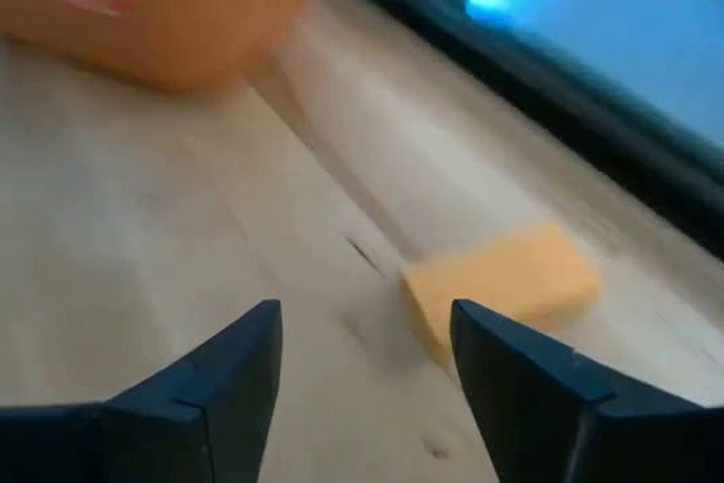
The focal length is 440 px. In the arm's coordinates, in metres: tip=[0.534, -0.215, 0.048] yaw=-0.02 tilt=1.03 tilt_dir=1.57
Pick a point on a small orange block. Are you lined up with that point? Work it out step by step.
Small orange block: at (506, 299)
Spot straight below the gripper: (368, 379)
Offset right in the image ≈ 0.045 m
Offset up in the image ≈ 0.020 m
Image right, in the arm's axes = (cos(yaw), sin(yaw)) = (cos(-0.02), sin(-0.02)) = (1.000, -0.020)
Image up, in the arm's axes = (-sin(yaw), cos(yaw)) = (0.020, 1.000)
Move = offset right × image right + offset up × image up = 0.045 × (1.000, -0.020) + 0.020 × (0.020, 1.000) = (0.045, 0.019) m
Goal = tip + move = (0.534, -0.215) + (0.045, 0.019) = (0.579, -0.196) m
Distance to move = √(0.045² + 0.019²) = 0.049 m
Lined up (within 0.02 m)? 0.049 ≥ 0.02, so no
